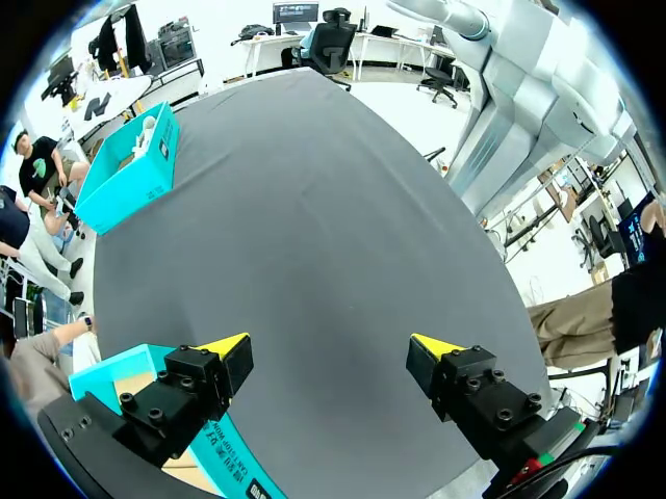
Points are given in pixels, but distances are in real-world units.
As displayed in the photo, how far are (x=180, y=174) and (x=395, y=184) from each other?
0.559 metres

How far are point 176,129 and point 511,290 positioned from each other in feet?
3.599

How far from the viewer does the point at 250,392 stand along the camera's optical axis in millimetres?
285

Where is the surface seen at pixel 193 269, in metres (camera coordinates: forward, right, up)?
(0.362, -0.266, -0.029)

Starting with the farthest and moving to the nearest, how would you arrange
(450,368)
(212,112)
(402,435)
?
(212,112), (402,435), (450,368)

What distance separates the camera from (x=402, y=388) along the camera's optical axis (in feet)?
0.994

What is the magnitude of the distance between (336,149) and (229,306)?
0.439 meters

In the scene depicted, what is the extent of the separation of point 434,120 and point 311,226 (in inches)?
98.30

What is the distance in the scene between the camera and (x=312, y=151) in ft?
1.663

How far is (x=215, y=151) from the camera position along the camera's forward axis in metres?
0.499

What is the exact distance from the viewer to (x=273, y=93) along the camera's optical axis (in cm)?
65.7

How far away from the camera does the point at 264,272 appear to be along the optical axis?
1.218 feet

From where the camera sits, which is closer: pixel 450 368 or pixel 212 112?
pixel 450 368

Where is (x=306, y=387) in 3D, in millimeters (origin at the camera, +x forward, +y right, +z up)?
(298, -39, -208)

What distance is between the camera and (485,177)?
2.024 feet

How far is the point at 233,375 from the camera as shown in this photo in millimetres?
80

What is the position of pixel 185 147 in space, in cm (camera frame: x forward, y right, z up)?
(51.0, -45.1, 33.4)

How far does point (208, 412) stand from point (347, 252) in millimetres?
357

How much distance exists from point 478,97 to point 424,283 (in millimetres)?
708

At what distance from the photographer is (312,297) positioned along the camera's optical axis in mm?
360

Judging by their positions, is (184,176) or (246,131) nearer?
(184,176)

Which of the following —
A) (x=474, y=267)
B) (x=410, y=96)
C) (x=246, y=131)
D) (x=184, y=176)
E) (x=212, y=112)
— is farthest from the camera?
(x=410, y=96)

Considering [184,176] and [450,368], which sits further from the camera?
[184,176]
